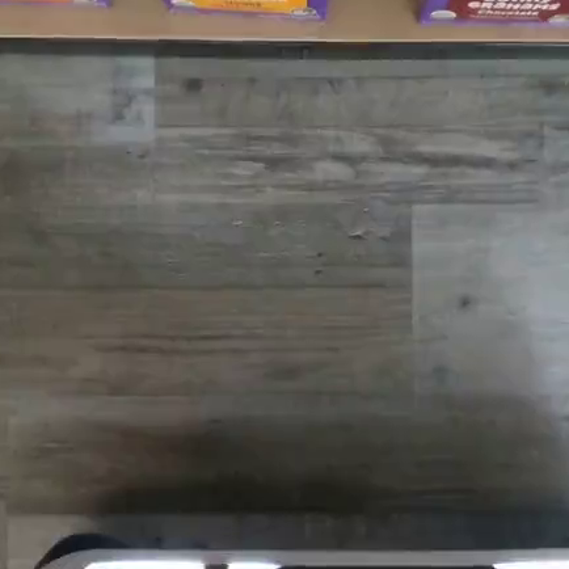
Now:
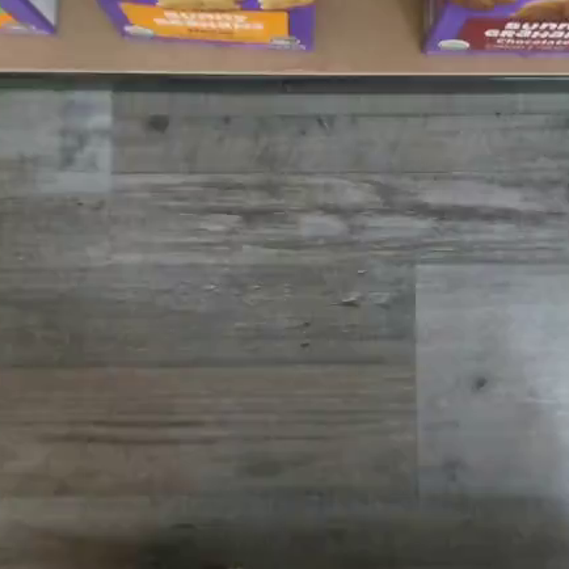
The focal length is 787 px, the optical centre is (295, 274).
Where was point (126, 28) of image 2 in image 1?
[173, 0]
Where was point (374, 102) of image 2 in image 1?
[377, 66]
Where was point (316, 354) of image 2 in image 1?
[328, 279]
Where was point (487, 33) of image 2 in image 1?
[470, 5]
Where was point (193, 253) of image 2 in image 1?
[224, 194]
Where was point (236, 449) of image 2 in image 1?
[261, 358]
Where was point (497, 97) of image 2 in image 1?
[481, 62]
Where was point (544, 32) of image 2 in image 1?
[516, 4]
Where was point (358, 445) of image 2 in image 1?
[363, 354]
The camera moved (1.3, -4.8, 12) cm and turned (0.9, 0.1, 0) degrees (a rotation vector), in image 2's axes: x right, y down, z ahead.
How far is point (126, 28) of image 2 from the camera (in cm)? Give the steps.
Same point in image 1: (173, 0)
Lens distortion: small
With the camera's turn undone = (173, 0) rotated by (-0.9, -0.1, 0) degrees = (172, 14)
Parallax in x = 172 − 126 = 46 px
Pixels from centre = 172 − 295 = -123 px
Depth = (focal length × move right − pixels from centre × move ahead) / parallax = (787 × 1.3 − (-123) × 12) / 46 = (1023.1 − (-1476)) / 46 = 2499.1 / 46 = 54.3 cm
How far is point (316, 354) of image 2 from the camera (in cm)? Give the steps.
Same point in image 1: (328, 279)
Lens distortion: small
With the camera's turn undone = (328, 279) rotated by (-0.9, -0.1, 0) degrees = (327, 291)
Parallax in y = 291 − 354 = -63 px
Pixels from centre = 291 − 274 = 17 px
Depth = (focal length × move down − pixels from centre × move ahead) / parallax = (787 × (-4.8) − 17 × 12) / (-63) = (-3777.6 − 204) / (-63) = -3981.6 / (-63) = 63.2 cm
